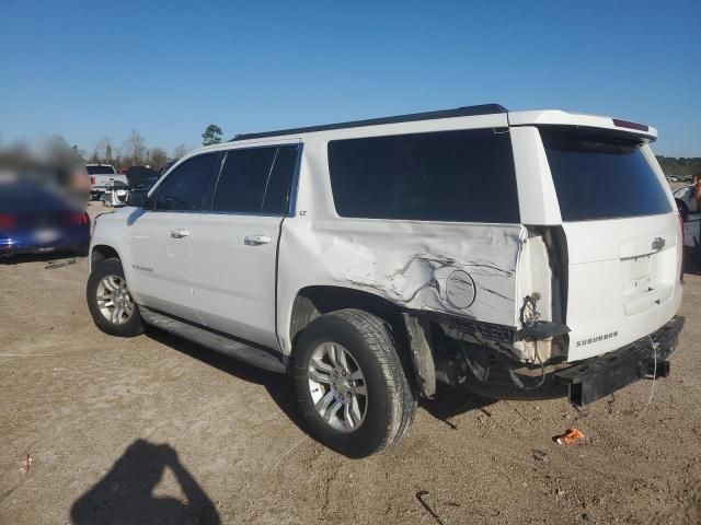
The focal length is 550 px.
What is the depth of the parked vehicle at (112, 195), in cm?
599.2
